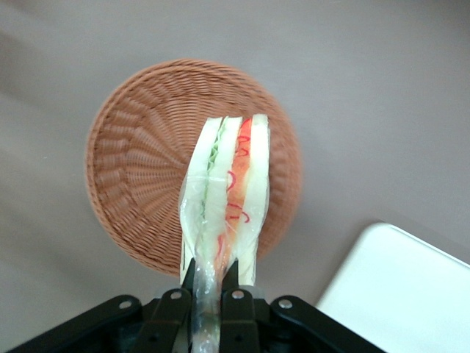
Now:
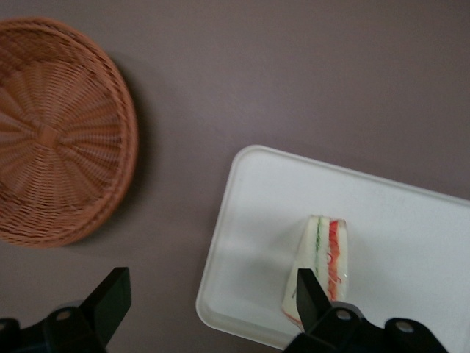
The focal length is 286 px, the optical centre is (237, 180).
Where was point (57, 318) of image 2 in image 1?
on the gripper
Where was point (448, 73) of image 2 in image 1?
out of view
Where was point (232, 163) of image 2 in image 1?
[361, 234]
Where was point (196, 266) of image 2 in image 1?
hidden
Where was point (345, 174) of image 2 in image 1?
[457, 265]
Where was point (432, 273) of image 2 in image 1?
out of view
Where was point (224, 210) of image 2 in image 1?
[340, 270]
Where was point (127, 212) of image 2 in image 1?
hidden
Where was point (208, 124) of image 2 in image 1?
[346, 193]
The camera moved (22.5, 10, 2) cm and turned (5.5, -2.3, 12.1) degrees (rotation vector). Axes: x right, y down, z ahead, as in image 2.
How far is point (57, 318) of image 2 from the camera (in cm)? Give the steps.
Match in image 1: it moves with the camera, so can't triangulate
Depth ≈ 10.1 cm
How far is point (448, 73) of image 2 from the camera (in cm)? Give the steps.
Match in image 1: out of view, so can't triangulate
Depth ≈ 35.9 cm
